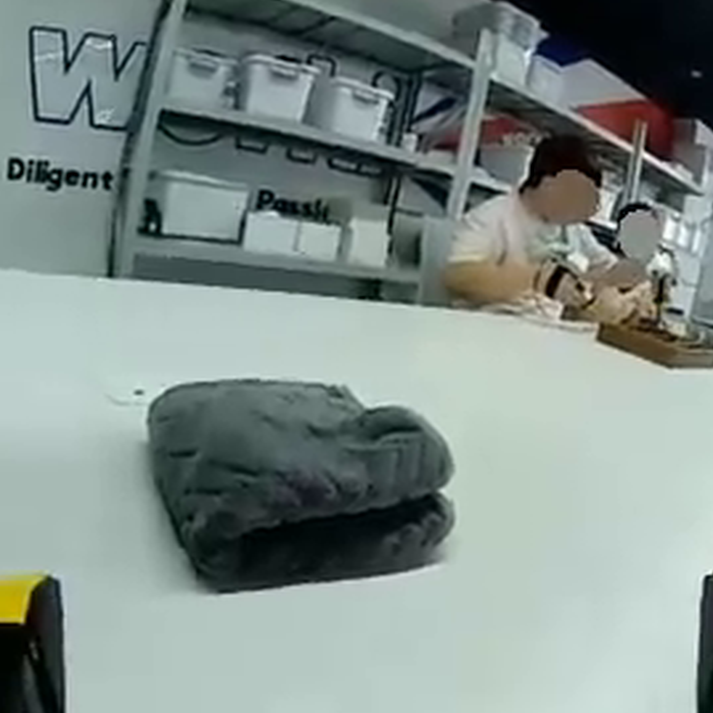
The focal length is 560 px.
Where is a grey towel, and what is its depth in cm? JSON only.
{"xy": [292, 483], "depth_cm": 29.3}
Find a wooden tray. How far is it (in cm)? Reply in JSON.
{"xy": [658, 348], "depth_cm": 128.9}
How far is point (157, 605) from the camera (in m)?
0.23
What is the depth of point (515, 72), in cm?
280.0
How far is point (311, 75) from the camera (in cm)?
211.7
